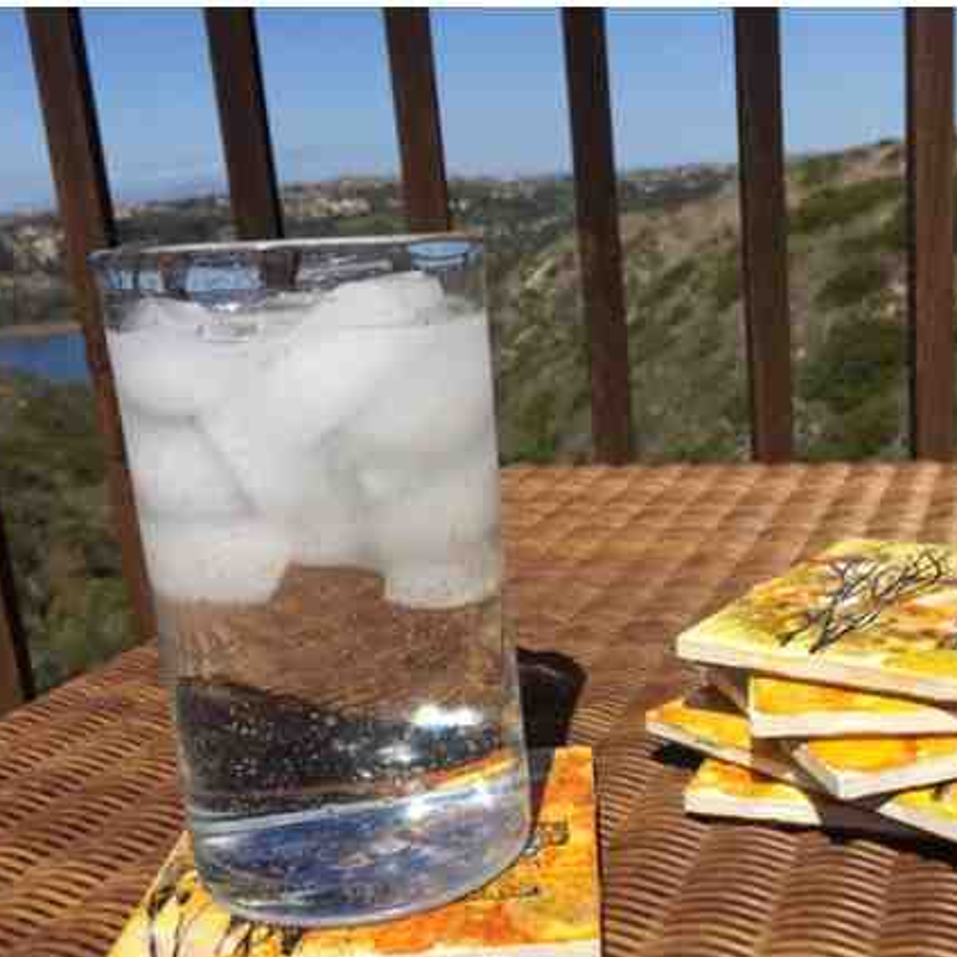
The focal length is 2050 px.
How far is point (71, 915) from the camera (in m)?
0.49
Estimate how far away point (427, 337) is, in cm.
44.9
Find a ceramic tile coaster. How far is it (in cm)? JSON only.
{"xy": [951, 626], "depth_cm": 51.5}
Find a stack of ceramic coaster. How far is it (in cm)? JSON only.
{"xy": [937, 694], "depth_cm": 47.6}
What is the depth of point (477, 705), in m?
0.47
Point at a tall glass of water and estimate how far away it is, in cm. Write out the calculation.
Pixel: (323, 567)
Edge pixels: (283, 242), (371, 919)
Size in pixels = sqrt((371 - 283)**2 + (919 - 242)**2) = 683 px
True size ~ 15.0 cm
Depth = focal length * true size / size in pixels = 2050 * 15.0 / 683 = 45.0 cm
